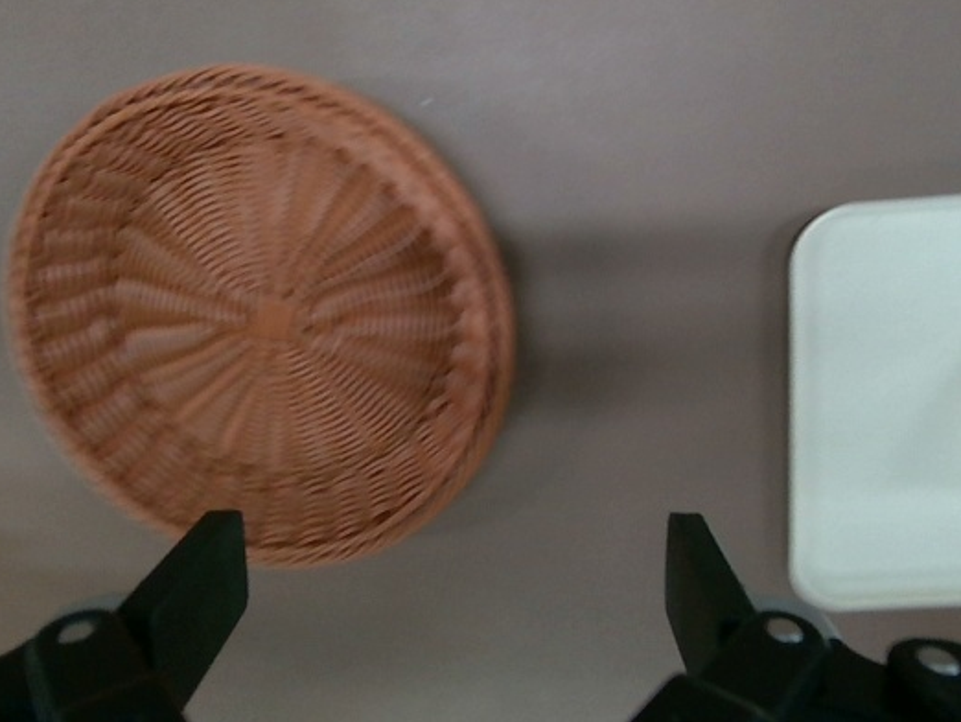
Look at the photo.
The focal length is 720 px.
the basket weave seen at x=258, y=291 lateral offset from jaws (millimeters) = left 144
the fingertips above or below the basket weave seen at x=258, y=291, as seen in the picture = below
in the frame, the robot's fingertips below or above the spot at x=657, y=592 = above
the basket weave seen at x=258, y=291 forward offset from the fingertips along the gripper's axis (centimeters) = 28.2
